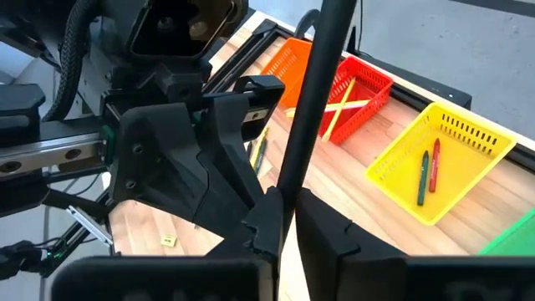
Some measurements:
(1) If you nudge a selection box from the yellow pencil @ (326, 137) to the red crayon @ (437, 142) on this image using arrow keys, do you press left or right?
Solution: Right.
(2) Which way should the camera pan to push the red crayon @ (437, 142) further from the centre of the view, left or right?
Solution: Left.
